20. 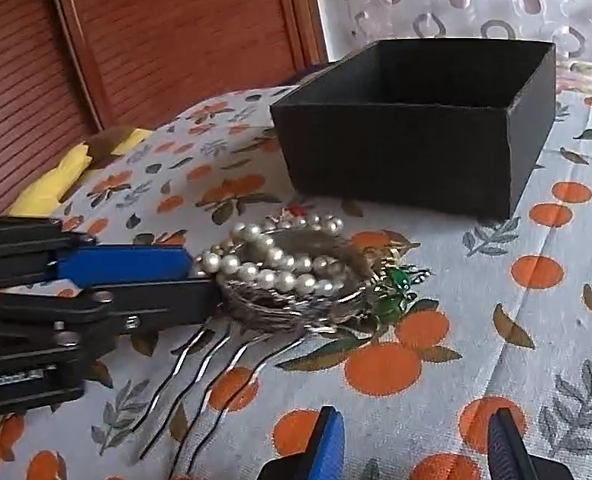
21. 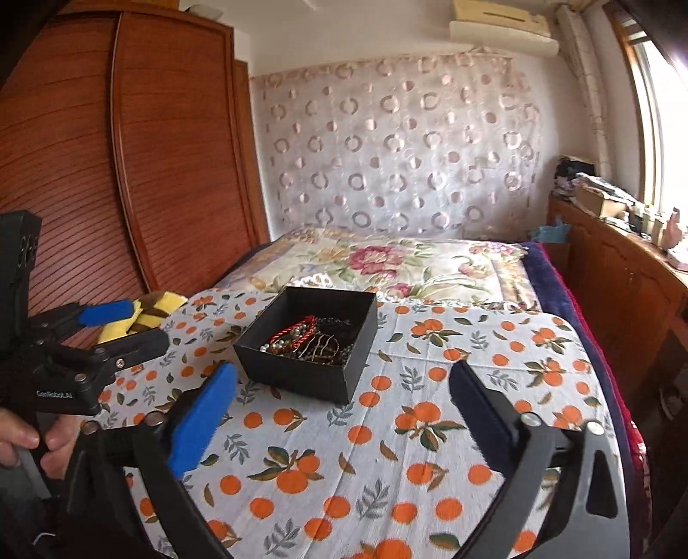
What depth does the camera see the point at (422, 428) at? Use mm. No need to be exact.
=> roughly 213 mm
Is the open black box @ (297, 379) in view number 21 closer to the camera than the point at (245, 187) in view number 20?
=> yes
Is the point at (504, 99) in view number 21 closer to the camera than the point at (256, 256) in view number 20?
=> no
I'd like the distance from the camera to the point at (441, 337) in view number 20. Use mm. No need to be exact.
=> roughly 162 mm
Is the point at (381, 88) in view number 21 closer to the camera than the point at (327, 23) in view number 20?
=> yes
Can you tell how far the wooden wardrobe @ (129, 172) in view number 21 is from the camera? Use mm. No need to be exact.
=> roughly 643 mm
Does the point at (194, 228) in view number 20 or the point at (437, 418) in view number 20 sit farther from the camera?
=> the point at (194, 228) in view number 20
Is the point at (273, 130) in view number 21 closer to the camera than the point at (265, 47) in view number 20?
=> no
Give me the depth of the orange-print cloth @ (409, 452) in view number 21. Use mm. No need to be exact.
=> roughly 194 mm
